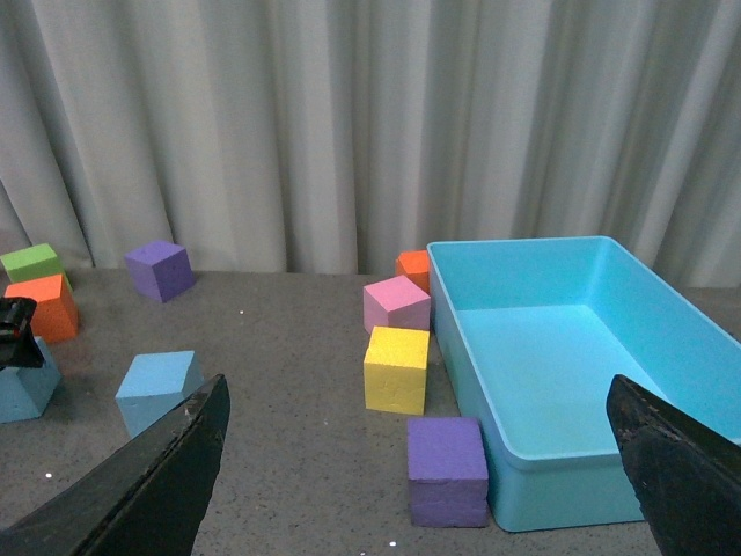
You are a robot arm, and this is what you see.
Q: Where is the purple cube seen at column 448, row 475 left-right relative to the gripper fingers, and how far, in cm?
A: right 4.8 centimetres
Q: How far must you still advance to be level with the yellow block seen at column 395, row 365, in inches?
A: around 10.2 inches
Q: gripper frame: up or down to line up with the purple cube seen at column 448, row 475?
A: down
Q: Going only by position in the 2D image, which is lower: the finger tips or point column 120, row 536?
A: point column 120, row 536
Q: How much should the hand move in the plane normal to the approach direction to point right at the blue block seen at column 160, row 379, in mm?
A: left 199 millimetres and down 213 millimetres
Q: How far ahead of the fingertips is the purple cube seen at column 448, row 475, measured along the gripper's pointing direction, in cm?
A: around 14.2 centimetres
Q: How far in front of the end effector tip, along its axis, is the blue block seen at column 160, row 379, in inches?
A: around 9.4 inches
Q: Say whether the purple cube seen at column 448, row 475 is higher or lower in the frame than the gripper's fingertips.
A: lower
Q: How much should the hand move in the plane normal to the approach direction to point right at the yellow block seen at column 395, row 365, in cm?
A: right 1.4 centimetres and down 21.2 centimetres
